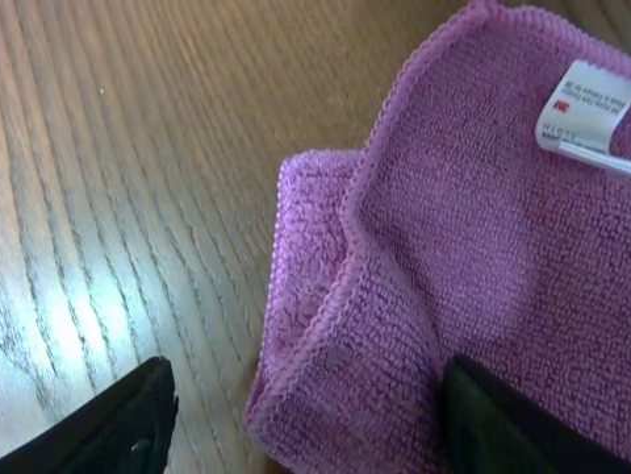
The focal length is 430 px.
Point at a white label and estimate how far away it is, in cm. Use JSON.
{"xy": [588, 104], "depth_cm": 11.2}
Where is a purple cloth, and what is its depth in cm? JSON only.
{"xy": [466, 244], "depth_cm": 10.9}
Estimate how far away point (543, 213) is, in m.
0.111
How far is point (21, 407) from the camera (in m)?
0.131
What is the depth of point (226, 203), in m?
0.146
